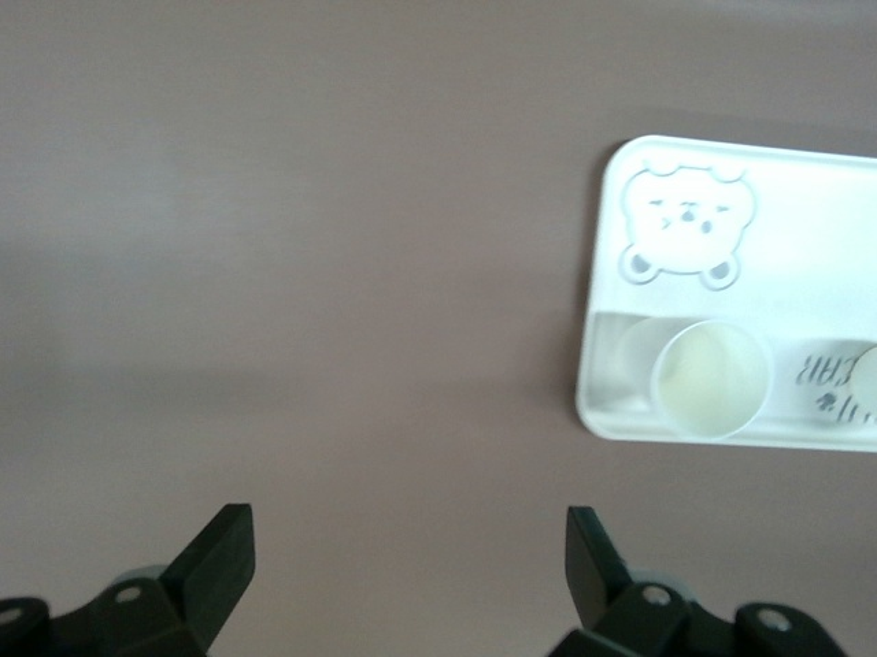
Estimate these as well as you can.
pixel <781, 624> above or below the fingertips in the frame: below
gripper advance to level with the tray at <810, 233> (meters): 0.243
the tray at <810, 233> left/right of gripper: right
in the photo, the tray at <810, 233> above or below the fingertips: above
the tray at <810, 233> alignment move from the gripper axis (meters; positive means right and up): 0.286, 0.117
